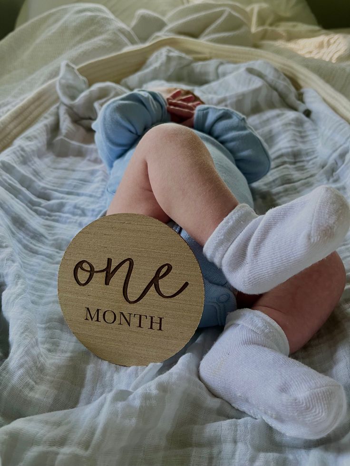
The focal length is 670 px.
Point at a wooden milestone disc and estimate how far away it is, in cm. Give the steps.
Location: (130, 289)
Edge pixels: (94, 220), (167, 357)
Span in the image = sqrt((167 - 94)^2 + (357 - 220)^2) = 155 px
Real span ≈ 10.0 cm
Distance from the camera = focal length * real span / span in the image = 670 * 10.0 / 155 = 43.2 cm
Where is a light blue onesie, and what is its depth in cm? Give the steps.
Location: (223, 149)
Edge pixels: (141, 89), (236, 307)
Span in the image = sqrt((236 - 141)^2 + (307 - 89)^2) = 238 px
Real span ≈ 20.1 cm
Distance from the camera = focal length * real span / span in the image = 670 * 20.1 / 238 = 56.6 cm
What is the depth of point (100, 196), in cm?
62.4
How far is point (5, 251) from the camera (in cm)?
48.1
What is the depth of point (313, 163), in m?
0.653
